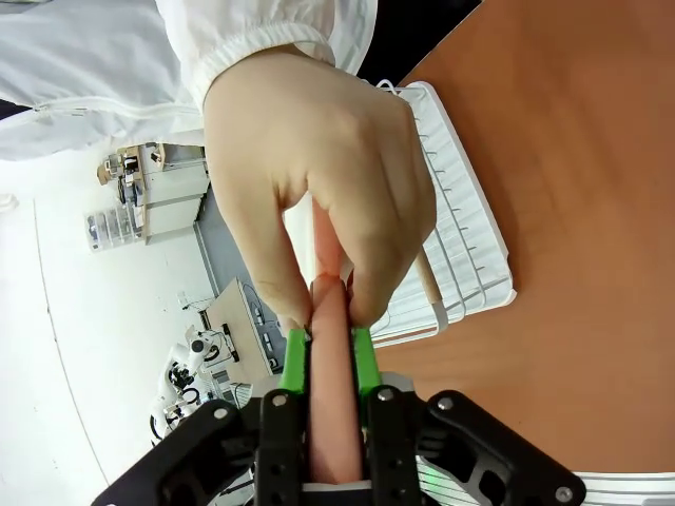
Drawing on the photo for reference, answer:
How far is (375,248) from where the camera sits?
15.8cm

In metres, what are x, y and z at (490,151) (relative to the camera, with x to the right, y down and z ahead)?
(0.184, -0.130, 0.423)

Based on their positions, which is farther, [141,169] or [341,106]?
[141,169]

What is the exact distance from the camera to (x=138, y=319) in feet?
15.25

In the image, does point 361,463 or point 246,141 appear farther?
point 246,141

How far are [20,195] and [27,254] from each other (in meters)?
0.96

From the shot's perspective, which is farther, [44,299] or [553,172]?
[44,299]

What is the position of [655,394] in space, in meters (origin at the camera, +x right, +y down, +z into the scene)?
(0.340, 0.145, 0.288)

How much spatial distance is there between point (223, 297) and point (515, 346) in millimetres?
2051

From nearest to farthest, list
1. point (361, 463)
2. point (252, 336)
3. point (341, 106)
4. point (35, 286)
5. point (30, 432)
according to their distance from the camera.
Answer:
point (361, 463) → point (341, 106) → point (252, 336) → point (30, 432) → point (35, 286)

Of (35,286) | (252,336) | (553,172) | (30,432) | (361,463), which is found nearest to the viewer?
(361,463)

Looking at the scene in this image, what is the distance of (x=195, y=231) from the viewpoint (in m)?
5.43

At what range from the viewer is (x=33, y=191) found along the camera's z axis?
4343mm

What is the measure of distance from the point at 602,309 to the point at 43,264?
5849 mm

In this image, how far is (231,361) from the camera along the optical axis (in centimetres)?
234.8

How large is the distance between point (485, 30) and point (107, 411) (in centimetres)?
537.8

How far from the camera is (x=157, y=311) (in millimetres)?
4815

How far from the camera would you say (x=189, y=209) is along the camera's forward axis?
4.90m

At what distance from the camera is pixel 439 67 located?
451mm

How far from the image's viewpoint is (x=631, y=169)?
11.17 inches

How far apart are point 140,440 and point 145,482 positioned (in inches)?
210.41

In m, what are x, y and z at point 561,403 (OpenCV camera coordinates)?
(0.280, 0.181, 0.399)

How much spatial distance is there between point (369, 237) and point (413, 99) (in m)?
0.40
